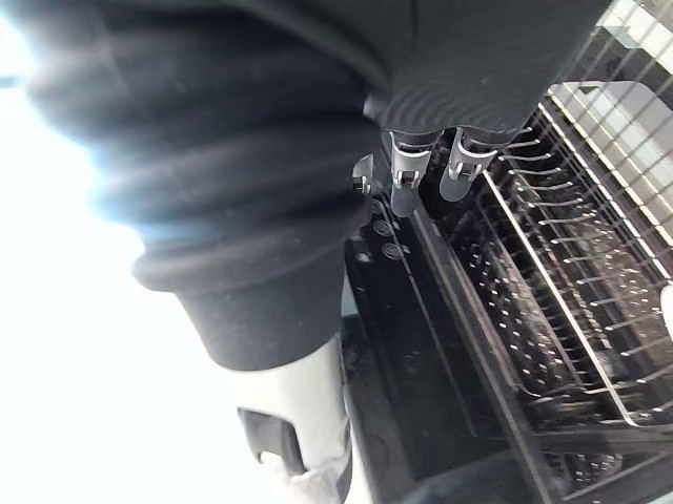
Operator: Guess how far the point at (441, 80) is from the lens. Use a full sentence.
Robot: The distance between the lens and the point at (441, 80) is 6.7cm.
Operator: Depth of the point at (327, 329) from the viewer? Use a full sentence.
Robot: The image puts the point at (327, 329) at a depth of 7.4cm.
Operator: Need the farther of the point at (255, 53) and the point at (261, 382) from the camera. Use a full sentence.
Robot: Checking the point at (255, 53) against the point at (261, 382), the farther from the camera turns out to be the point at (261, 382).
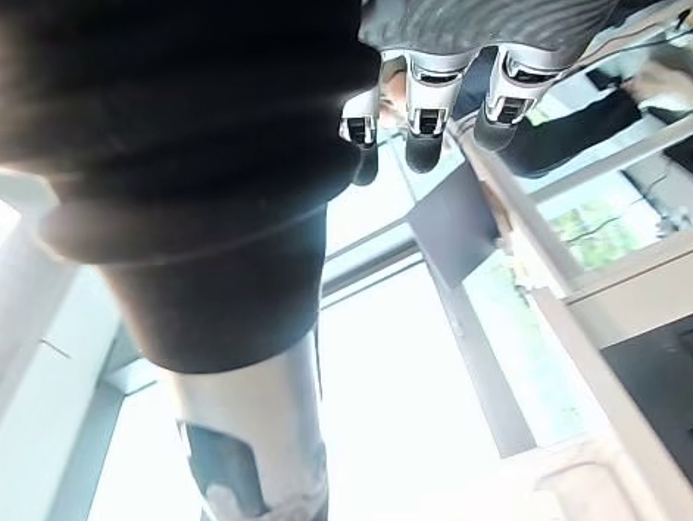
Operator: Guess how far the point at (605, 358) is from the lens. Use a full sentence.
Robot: The distance between the lens and the point at (605, 358) is 65.9cm.
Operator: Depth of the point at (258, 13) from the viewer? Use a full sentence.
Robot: The image puts the point at (258, 13) at a depth of 5.4cm.
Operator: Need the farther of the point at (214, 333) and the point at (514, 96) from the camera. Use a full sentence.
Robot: Checking the point at (214, 333) against the point at (514, 96), the farther from the camera turns out to be the point at (514, 96).
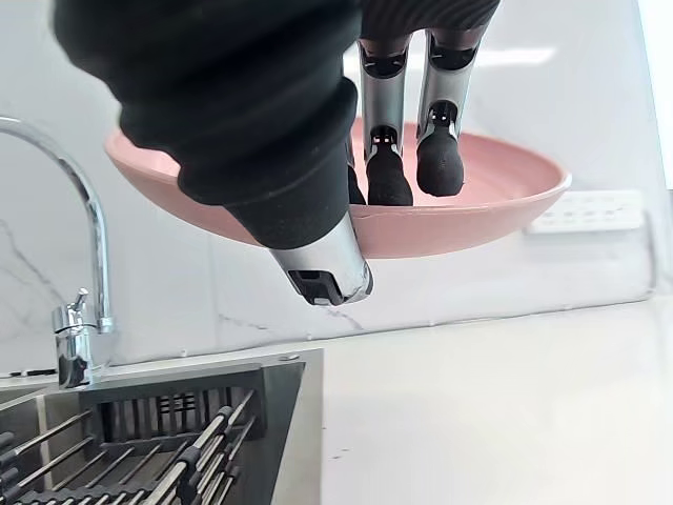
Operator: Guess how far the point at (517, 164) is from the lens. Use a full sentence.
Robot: The distance between the lens and the point at (517, 164) is 20.8cm.
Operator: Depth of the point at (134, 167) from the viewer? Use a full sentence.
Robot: The image puts the point at (134, 167) at a depth of 12.1cm.
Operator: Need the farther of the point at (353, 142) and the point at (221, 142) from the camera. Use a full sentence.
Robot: Checking the point at (353, 142) against the point at (221, 142), the farther from the camera turns out to be the point at (353, 142).
